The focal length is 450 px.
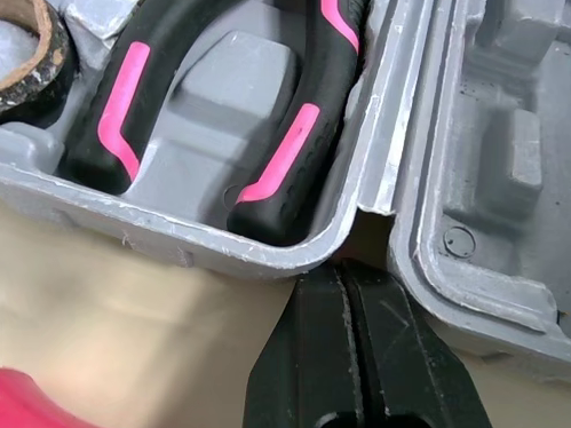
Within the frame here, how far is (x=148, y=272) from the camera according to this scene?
93mm

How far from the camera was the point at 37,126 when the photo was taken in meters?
0.095

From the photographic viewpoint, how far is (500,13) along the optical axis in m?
0.120

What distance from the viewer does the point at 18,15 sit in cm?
10.5

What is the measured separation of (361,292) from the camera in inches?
3.02

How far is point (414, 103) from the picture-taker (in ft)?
0.310

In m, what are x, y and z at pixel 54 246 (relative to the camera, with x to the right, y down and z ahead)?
(-0.047, 0.007, 0.093)

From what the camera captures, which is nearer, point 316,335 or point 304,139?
point 316,335

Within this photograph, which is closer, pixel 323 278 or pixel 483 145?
pixel 323 278

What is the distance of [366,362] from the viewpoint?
63mm

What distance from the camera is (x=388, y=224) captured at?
0.084 metres

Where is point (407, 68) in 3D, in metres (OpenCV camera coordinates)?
(0.027, -0.032, 0.099)

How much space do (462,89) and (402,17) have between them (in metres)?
0.027

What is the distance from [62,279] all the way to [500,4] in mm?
128

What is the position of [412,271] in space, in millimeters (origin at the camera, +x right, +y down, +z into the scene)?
(21, 10, 75)

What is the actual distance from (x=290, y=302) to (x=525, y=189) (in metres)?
0.057

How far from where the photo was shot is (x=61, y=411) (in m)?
0.078

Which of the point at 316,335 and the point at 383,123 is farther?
the point at 383,123

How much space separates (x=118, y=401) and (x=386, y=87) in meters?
0.082
